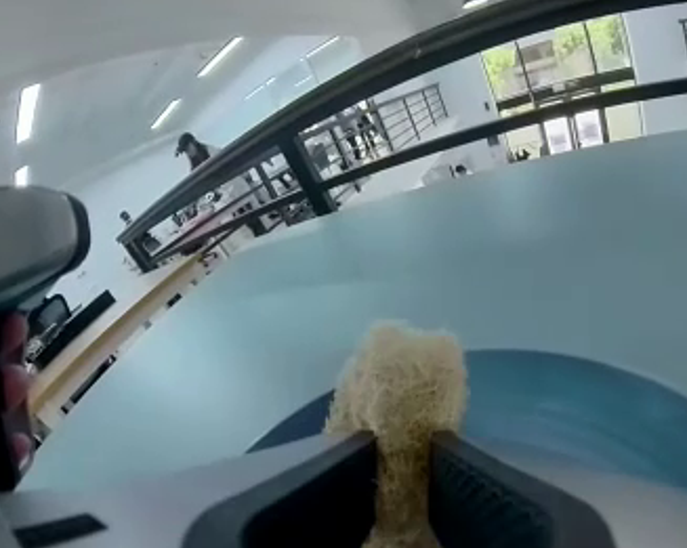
(1) how far away is the blue plate @ <635, 410> from the camera in this shot
A: 15.4 centimetres
B: 8.5 centimetres
Solution: B
(2) I want to know how far the blue plate @ <635, 410> is from pixel <402, 486>.
A: 9.7 centimetres
B: 18.8 centimetres
Solution: A
(3) Which is farther away in this picture, pixel <448, 263> or the sponge @ <400, 378>?
A: the sponge @ <400, 378>
B: pixel <448, 263>
Solution: B
